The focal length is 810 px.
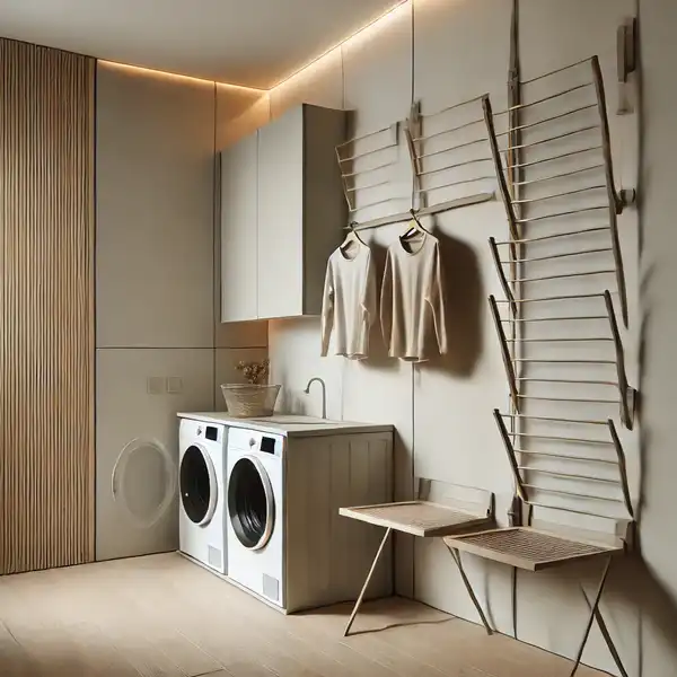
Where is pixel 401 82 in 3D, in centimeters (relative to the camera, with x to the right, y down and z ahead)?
(30, -122, 386)

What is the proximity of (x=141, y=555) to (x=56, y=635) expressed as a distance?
1331 millimetres

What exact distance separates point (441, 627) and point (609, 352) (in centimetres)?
137

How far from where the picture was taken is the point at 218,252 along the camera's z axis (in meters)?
4.94

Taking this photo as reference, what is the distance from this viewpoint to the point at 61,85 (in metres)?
4.42

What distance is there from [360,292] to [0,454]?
210cm

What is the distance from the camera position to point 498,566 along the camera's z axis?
3.28 m

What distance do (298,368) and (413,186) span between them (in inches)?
55.4

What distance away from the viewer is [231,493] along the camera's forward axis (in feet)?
13.3

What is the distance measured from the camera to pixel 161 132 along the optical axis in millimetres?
4762

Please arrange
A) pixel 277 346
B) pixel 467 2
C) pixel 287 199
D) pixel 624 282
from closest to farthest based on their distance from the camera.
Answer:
1. pixel 624 282
2. pixel 467 2
3. pixel 287 199
4. pixel 277 346

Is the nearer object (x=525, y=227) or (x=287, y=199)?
(x=525, y=227)

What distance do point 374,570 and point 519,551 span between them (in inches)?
41.3

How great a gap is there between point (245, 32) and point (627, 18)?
2.07 meters

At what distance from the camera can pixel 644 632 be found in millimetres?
2699

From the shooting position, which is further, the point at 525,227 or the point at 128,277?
the point at 128,277

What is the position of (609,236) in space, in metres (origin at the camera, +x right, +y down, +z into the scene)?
(0.95, -0.36, 2.83)

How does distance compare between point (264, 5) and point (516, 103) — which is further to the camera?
point (264, 5)

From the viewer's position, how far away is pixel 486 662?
9.71ft

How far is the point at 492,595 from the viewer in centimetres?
331

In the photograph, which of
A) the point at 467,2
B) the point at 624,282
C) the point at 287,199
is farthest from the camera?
the point at 287,199

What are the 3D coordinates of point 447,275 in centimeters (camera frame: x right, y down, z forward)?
(48, -28, 355)

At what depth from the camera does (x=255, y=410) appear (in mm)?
4340
